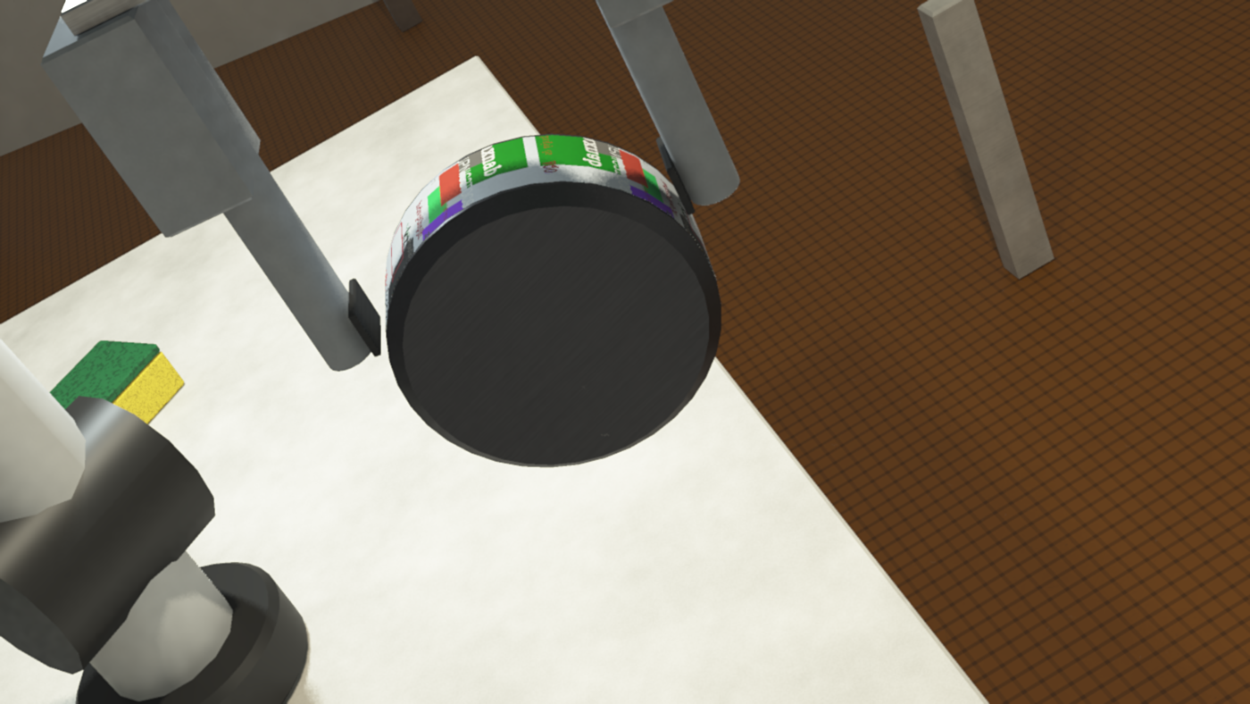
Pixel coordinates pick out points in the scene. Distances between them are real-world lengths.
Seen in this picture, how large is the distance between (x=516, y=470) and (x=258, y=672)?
0.561 ft

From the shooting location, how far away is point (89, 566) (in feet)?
2.30

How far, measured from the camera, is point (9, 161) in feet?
14.89

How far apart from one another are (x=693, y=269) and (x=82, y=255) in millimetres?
3661

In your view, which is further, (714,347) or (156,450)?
(156,450)

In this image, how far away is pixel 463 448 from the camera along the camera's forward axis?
414mm

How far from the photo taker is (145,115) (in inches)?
13.86

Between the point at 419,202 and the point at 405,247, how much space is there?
0.049ft

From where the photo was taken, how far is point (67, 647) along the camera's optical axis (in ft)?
2.31

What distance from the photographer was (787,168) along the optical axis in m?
2.82

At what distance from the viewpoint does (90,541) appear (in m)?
0.70

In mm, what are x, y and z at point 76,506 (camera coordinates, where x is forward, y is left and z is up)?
(706, 244, -69)

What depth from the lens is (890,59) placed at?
2960 millimetres

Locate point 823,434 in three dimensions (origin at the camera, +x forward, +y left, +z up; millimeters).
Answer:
(2240, -281, -117)

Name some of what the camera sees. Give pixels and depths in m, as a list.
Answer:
- can (549, 302): 0.390 m

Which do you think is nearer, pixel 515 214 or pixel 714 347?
pixel 515 214

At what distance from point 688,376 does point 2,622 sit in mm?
460
